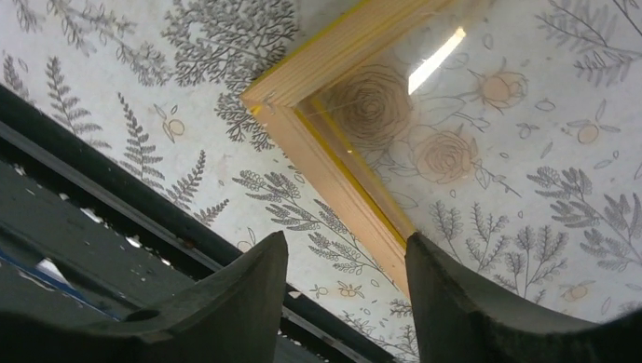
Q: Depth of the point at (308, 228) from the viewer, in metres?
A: around 0.213 m
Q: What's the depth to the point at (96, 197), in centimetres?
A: around 22.0 cm
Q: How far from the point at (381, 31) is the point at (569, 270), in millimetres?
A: around 168 mm
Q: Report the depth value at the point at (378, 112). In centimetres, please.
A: around 17.8 cm
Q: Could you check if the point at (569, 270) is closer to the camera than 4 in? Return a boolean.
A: false
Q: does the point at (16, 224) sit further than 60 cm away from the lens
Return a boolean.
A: false
